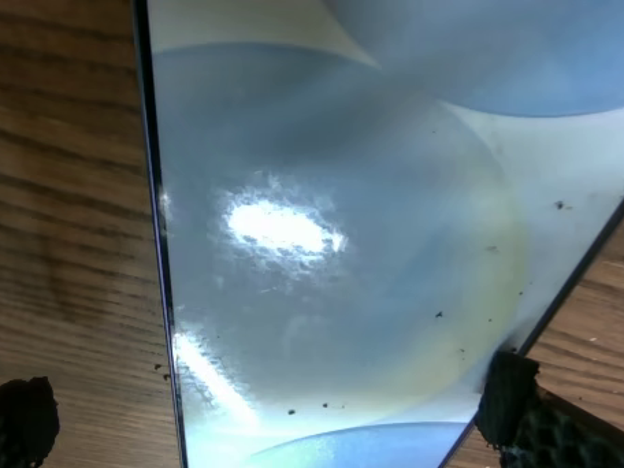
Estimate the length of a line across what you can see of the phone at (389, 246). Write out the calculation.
Physical span: about 8.5 cm
Edges: (159, 246), (601, 246)
Span in the image = 601 - 159 = 442 px
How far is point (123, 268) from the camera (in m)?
0.093
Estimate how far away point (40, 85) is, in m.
0.069
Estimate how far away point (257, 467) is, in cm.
14.0
